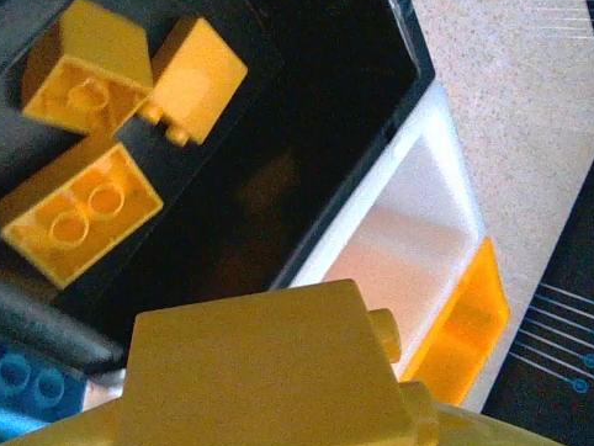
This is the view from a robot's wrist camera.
1. The yellow lego at <63, 219> — how wide is it in reality?
Options: 48 mm | 24 mm
48 mm
2. From where this photo was taken, how far away is the yellow lego at <63, 219>?
Options: 166 mm | 279 mm | 98 mm
166 mm
